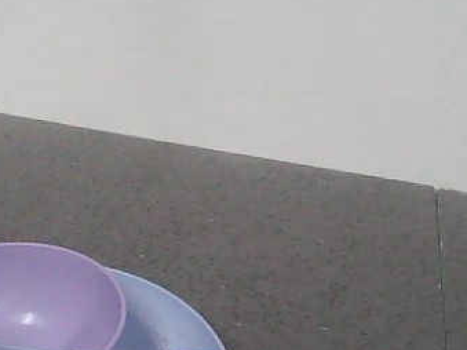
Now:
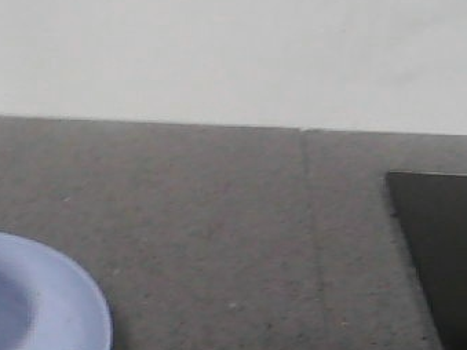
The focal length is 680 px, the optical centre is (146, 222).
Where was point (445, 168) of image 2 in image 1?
out of view
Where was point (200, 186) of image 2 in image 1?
[326, 241]
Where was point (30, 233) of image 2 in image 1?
[158, 271]
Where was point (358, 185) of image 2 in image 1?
out of view
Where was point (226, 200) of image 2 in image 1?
[352, 261]
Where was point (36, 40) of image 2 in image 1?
[177, 69]
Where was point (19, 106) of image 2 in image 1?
[151, 129]
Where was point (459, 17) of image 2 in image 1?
out of view
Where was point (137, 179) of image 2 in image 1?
[262, 225]
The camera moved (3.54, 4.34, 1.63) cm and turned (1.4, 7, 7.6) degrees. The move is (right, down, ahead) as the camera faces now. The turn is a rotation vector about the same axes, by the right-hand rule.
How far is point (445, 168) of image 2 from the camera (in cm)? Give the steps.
In image 1: out of view, so can't triangulate
Depth by eye ≈ 57.5 cm
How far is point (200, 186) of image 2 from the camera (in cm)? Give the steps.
In image 1: (326, 241)
Lens distortion: small
Corrected for the turn = (326, 241) rotated by (-1.4, -7, -7.6) degrees = (242, 239)
Disparity in y = 239 − 186 = 53 px
Pixels from centre = 239 − 222 = 17 px
Depth = (focal length × move down − pixels from centre × move ahead) ÷ disparity = (680 × 4.34 − 17 × 1.63) ÷ 53 = (2951.2 − 27.71) ÷ 53 = 2923.49 ÷ 53 = 55.2 cm
